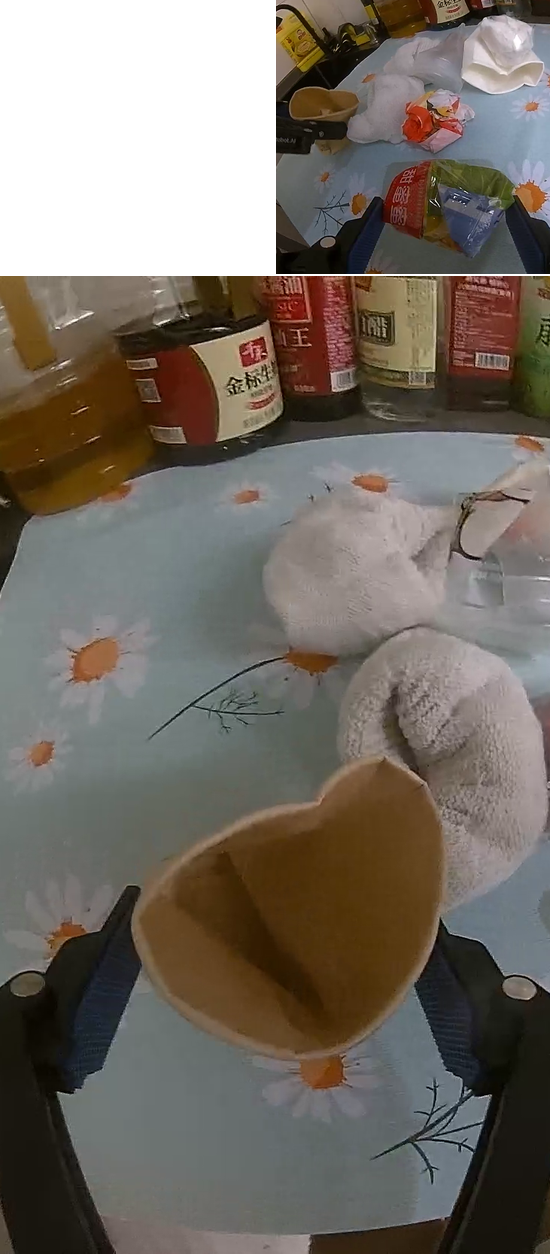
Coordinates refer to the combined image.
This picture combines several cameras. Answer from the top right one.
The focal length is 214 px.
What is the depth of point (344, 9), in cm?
56.0
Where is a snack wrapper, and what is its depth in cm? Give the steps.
Pixel: (446, 202)
Edge pixels: (433, 243), (462, 163)
Apparent size = √((462 − 433)² + (243 − 163)²) = 85 px
Real size ≈ 4.4 cm
Depth = focal length × real size / apparent size = 214 × 4.4 / 85 = 11.1 cm
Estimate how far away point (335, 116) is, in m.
0.19
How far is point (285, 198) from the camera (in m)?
0.23
